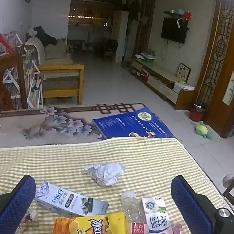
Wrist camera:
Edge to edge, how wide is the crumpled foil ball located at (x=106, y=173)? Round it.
Approx. 6 centimeters.
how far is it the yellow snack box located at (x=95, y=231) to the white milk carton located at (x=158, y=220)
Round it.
Approx. 13 centimeters.
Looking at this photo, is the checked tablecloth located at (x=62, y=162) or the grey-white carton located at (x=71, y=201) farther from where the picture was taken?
The checked tablecloth.
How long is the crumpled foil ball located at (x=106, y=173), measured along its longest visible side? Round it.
Approx. 8 centimeters.
